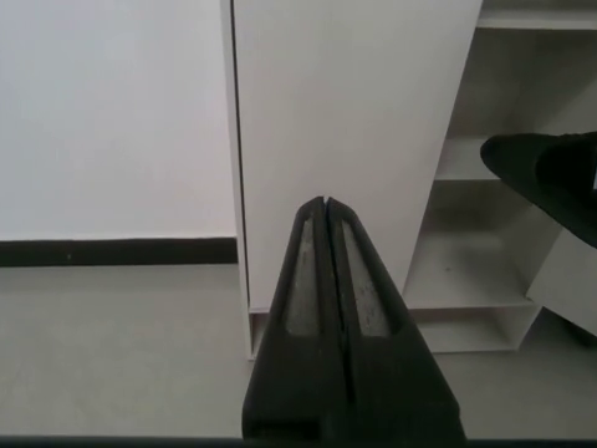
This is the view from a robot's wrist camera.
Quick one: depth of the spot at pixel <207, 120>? Roughly 63.6 cm.
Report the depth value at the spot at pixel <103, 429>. Roughly 55.7 cm.
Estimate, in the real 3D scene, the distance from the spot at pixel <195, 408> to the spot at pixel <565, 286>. Roughly 56.2 cm.
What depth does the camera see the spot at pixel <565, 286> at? Roughly 57.4 cm.
